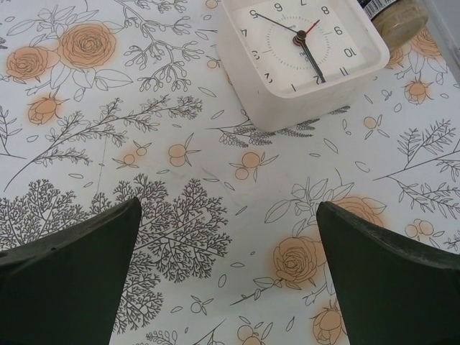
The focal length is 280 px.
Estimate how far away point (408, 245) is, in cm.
8.7
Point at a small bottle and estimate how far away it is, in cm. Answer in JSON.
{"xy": [398, 19], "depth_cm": 18.2}
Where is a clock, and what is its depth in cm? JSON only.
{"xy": [299, 57], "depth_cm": 17.2}
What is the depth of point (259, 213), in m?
0.174
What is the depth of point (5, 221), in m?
0.163
